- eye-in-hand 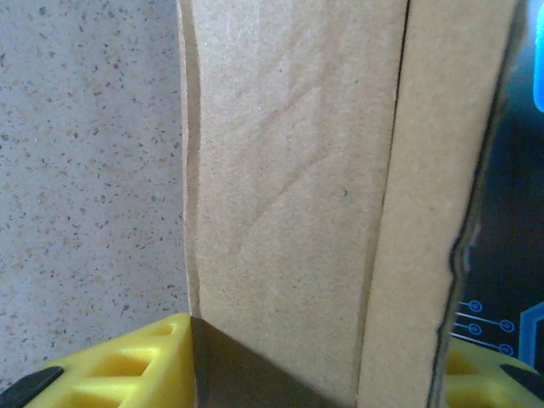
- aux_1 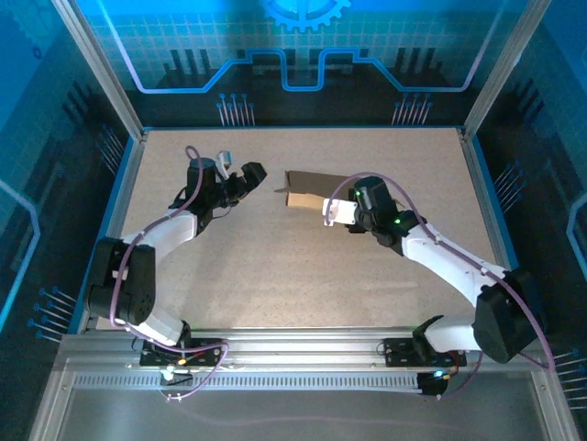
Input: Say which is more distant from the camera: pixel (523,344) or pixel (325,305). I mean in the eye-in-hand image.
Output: pixel (523,344)
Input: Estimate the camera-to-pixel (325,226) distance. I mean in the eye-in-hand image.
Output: 6.6 cm
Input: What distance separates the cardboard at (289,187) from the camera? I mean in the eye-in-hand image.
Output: 6.7 cm
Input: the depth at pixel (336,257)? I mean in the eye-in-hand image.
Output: 6.6 cm
